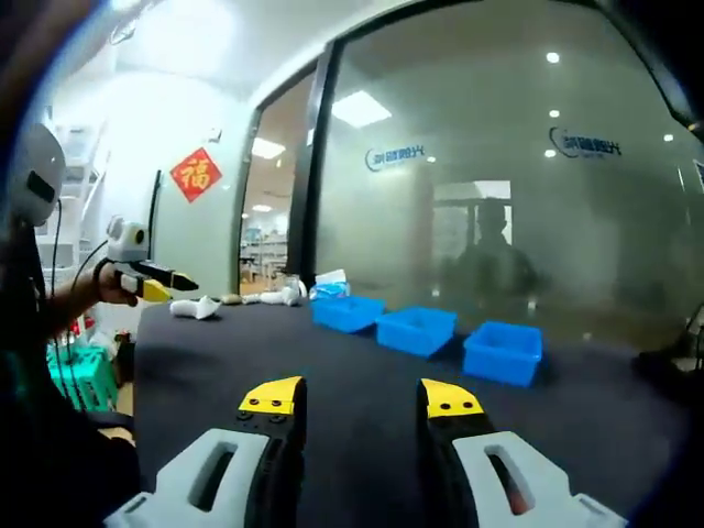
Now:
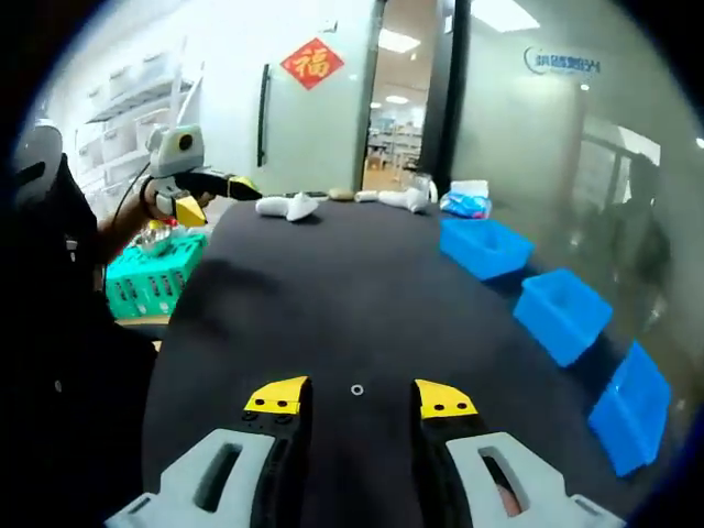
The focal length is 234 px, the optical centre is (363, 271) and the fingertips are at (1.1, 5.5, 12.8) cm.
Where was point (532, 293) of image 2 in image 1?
[385, 322]
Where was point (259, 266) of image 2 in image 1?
[190, 348]
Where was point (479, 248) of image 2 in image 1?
[342, 310]
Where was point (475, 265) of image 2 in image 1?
[344, 324]
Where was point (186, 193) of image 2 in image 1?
[148, 277]
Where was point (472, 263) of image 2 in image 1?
[341, 323]
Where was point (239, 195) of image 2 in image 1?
[181, 286]
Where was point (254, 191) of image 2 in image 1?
[192, 284]
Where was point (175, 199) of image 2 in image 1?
[142, 279]
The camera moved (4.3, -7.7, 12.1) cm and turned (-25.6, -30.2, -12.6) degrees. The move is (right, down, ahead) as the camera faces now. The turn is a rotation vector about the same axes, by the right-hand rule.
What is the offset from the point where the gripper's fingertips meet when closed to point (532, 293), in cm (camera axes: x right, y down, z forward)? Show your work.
Same point in image 1: (385, 322)
Lens distortion: noticeable, but triangulation still works here
Corrected for the turn = (385, 322) rotated by (25.6, 30.2, 12.6) degrees = (529, 234)
Disparity in y = 234 − 293 = -59 px
Pixels from centre = 234 − 271 = -37 px
Depth = (focal length × move down − pixels from centre × move ahead) ÷ disparity = (234 × (-7.7) − (-37) × 12.1) ÷ (-59) = (-1801.8 − (-447.7)) ÷ (-59) = -1354.1 ÷ (-59) = 23.0 cm
Right of the camera ≈ 20.8 cm
Down from the camera ≈ 2.6 cm
From the fingertips = (right, down, depth) − fingertips = (20.8, 2.6, 23.0) − (1.1, 5.5, 12.8) = (19.7, -2.9, 10.2) cm
If I closed now, would that point be between the fingertips? no
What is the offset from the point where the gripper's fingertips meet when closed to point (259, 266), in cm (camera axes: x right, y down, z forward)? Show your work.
Same point in image 1: (190, 348)
Lens distortion: too large to triangulate
Estimated depth ≈ 29.7 cm
Right of the camera ≈ -14.2 cm
Down from the camera ≈ -0.7 cm
From the fingertips = (right, down, depth) − fingertips = (-14.2, -0.7, 29.7) − (1.1, 5.5, 12.8) = (-15.3, -6.2, 16.9) cm
If I closed now, would that point be between the fingertips? no
